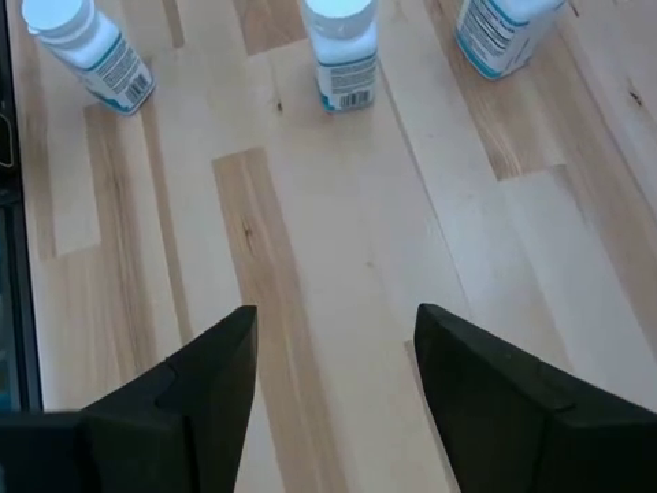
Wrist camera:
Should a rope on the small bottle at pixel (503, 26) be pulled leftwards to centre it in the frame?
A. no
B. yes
B

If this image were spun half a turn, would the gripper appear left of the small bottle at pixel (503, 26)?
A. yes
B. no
B

